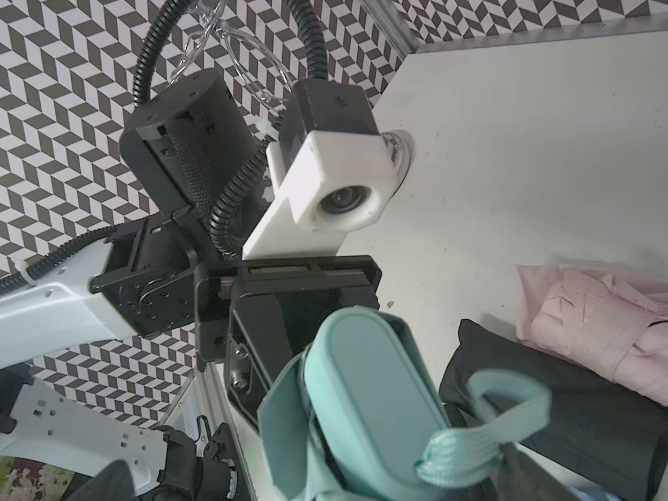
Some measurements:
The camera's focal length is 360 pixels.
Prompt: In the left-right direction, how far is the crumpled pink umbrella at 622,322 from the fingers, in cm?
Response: Right: 24.4 cm.

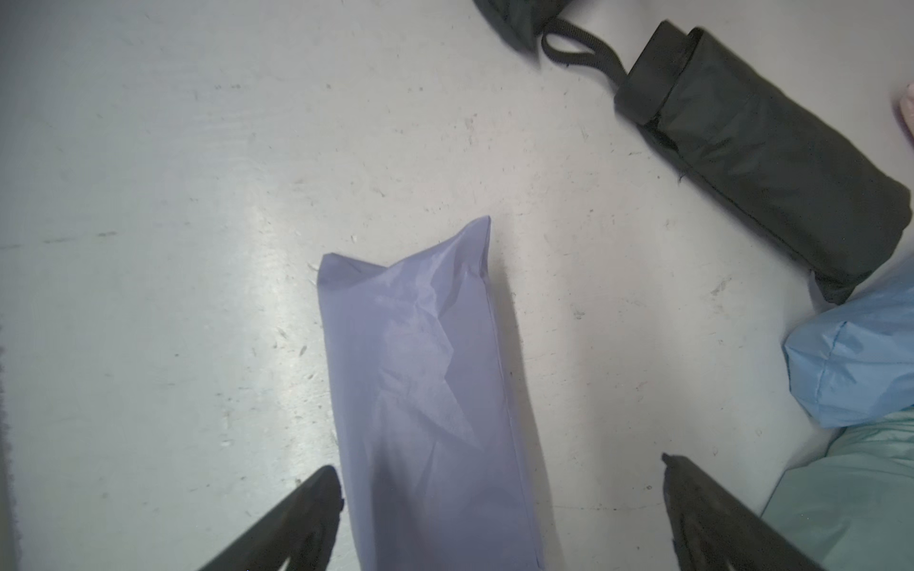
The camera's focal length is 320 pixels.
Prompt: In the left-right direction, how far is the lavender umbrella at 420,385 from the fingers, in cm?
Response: Left: 2.0 cm.

